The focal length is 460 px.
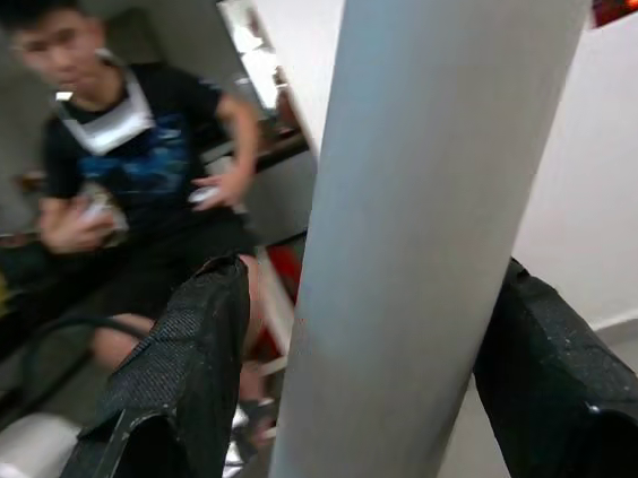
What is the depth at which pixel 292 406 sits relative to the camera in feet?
0.28

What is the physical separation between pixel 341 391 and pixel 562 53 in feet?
0.20

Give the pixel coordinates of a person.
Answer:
(130, 161)

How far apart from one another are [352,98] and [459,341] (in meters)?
0.04

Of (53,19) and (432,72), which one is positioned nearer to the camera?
(432,72)

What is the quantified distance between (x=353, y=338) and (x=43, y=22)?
1.04m

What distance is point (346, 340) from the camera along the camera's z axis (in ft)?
0.25

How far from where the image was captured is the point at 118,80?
1.00 metres

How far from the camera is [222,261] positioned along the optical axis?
97mm

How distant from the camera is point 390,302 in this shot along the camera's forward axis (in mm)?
71

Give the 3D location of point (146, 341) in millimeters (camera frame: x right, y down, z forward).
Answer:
(-27, 16, 71)

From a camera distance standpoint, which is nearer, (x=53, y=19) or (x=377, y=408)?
(x=377, y=408)

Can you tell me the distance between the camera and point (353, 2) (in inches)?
2.56

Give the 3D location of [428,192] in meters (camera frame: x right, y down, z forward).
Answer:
(0.015, -0.007, 0.064)

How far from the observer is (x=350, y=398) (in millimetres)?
78

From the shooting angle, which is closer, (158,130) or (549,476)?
(549,476)

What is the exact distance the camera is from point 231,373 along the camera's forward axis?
0.09 m
